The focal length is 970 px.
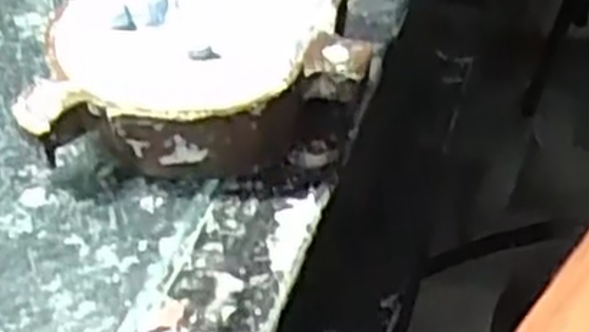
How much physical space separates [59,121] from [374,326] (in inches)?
7.45

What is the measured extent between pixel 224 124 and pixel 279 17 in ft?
0.175

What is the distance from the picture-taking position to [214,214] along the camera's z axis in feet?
0.907

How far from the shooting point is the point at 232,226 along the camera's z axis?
0.897ft

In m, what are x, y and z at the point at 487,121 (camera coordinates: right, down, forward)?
(0.233, -0.054, 1.166)

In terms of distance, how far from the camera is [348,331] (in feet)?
1.341

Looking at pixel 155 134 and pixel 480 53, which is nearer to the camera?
pixel 155 134

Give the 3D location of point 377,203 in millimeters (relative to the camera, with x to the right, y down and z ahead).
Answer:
(37, 17, 434)

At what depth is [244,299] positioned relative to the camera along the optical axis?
0.823ft

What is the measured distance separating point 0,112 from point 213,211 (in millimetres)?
90

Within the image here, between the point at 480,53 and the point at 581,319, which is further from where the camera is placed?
the point at 480,53

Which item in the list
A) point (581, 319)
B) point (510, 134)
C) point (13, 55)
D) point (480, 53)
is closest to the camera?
point (581, 319)

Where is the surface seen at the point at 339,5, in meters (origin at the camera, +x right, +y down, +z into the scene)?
(0.014, -0.051, 0.307)

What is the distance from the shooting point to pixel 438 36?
1005 mm

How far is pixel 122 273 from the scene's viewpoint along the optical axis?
0.260 m

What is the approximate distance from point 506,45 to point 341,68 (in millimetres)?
835

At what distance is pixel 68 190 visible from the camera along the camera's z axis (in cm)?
28.7

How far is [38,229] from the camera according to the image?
0.275 m

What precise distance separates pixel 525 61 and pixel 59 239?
92.3cm

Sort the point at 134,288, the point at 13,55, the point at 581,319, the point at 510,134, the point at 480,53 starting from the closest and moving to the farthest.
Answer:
1. the point at 581,319
2. the point at 134,288
3. the point at 13,55
4. the point at 480,53
5. the point at 510,134

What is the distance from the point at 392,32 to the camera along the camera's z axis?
1.130 feet

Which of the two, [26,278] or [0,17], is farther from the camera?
[0,17]

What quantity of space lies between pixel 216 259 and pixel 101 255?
3.1 centimetres
